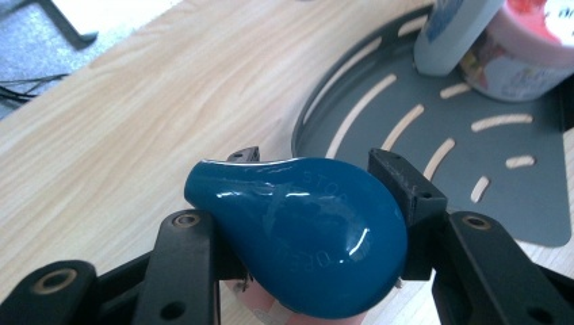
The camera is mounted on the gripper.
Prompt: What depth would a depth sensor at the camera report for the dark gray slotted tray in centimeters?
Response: 24.7cm

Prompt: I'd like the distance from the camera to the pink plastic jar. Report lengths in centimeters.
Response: 21.3cm

